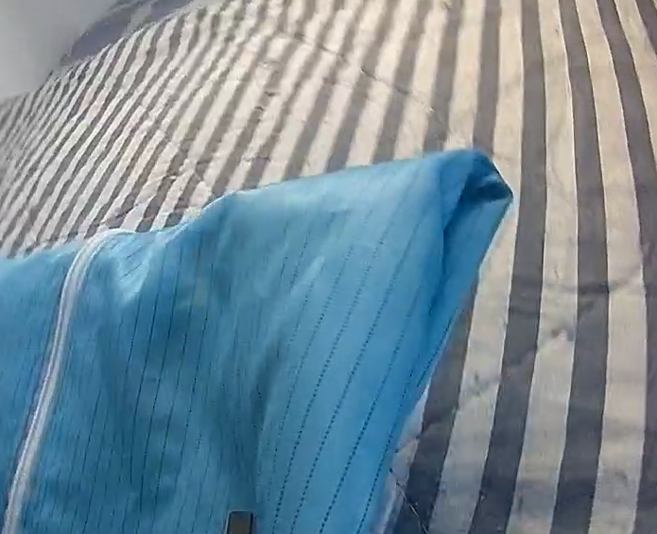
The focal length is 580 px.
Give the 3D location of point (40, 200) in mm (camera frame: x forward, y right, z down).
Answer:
(349, -185, -50)

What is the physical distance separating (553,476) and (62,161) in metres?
0.356

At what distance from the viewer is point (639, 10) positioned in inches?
9.04

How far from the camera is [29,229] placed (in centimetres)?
33.3

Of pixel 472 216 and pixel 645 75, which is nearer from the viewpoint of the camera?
pixel 472 216

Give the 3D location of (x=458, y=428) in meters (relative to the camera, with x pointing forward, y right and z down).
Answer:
(0.152, 0.036, 0.043)

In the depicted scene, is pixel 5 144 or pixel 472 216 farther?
pixel 5 144

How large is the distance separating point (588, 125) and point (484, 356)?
102mm

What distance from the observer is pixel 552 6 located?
0.253 meters

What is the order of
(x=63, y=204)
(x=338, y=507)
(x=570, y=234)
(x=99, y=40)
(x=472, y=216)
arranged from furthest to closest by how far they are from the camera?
(x=99, y=40), (x=63, y=204), (x=570, y=234), (x=472, y=216), (x=338, y=507)

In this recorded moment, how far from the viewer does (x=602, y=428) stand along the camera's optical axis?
0.443 feet

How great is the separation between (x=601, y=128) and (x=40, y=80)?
643 millimetres

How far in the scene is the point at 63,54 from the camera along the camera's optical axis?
0.662 metres

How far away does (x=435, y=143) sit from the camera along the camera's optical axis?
0.743ft

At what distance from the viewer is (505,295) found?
0.565 feet

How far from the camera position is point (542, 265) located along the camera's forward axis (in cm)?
17.3

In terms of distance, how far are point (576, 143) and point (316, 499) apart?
16.3 centimetres

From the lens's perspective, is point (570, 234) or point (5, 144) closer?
point (570, 234)

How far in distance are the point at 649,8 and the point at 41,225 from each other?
355mm

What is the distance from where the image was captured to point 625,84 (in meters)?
0.205

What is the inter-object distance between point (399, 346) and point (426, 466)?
6.3cm

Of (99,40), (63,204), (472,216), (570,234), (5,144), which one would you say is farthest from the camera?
(99,40)

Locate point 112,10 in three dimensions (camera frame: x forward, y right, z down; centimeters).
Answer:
(69.3, -27.1, -35.6)
